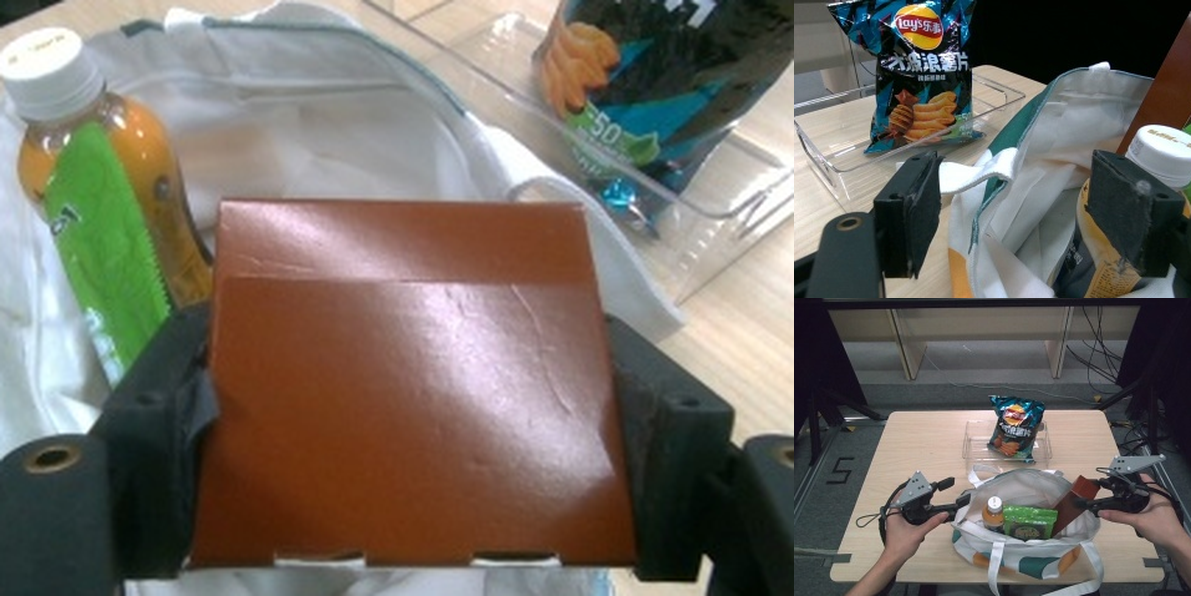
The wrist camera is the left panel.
Q: Find the distance between the spot at pixel (451, 508) and the reddish-brown carton at (409, 381). Report lengths in millimetres. Roughly is fine.
A: 17
Q: Say whether the spot at pixel (354, 57) sits closer to the lens than the spot at pixel (205, 385) does.
A: nope
Q: Let me know the depth of the spot at pixel (434, 356). Report lengths in millimetres. Roughly is fine.
A: 83
Q: Let me know the depth of the reddish-brown carton at (409, 381). Report lengths in millimetres. Roughly is fine.
A: 82
Q: How far from the spot at pixel (669, 12) is the spot at pixel (354, 57)? Report lengths in millimetres. Roughly is fine.
A: 150
Q: What's the z-distance of the spot at pixel (292, 340) from the camera? Report lengths in millimetres. Roughly is fine.
A: 82
Q: Where along the depth axis is the spot at pixel (680, 396), counting from the camera? Report lengths in millimetres. Roughly is fine.
A: 75
